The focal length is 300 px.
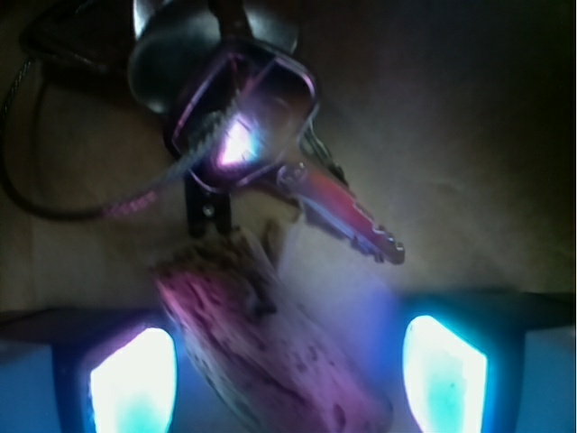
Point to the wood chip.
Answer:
(271, 353)

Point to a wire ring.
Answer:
(204, 150)

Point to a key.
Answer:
[347,212]

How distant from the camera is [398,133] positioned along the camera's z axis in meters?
0.093
